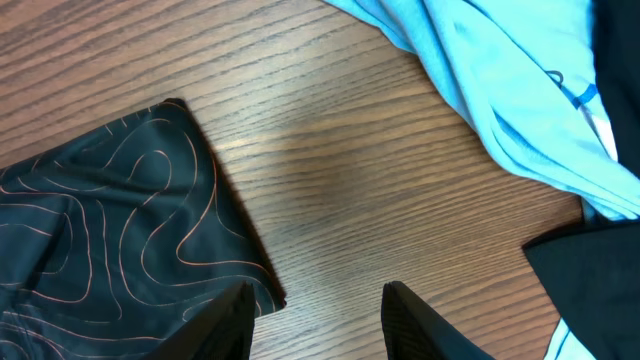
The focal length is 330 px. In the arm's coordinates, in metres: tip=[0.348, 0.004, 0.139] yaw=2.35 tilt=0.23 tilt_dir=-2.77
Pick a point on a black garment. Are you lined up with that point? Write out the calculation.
Black garment: at (127, 241)
Going straight down, the gripper lands at: (300, 182)
Error right in the picture ≈ -0.118 m
Error up in the picture ≈ -0.034 m
Picture right, in the arm's axes = (cos(yaw), sin(yaw)) = (cos(2.35), sin(2.35)) = (-0.703, 0.711)
Picture up, in the arm's axes = (-sin(yaw), cos(yaw)) = (-0.711, -0.703)
Move = error right × picture right + error up × picture up = -0.118 × (-0.703, 0.711) + (-0.034) × (-0.711, -0.703) = (0.107, -0.060) m
Target = tip + move = (0.348, 0.004) + (0.107, -0.060) = (0.455, -0.056) m
Distance to move = √(0.107² + (-0.060)²) = 0.123 m
Lined up (within 0.02 m)? 0.123 ≥ 0.02, so no
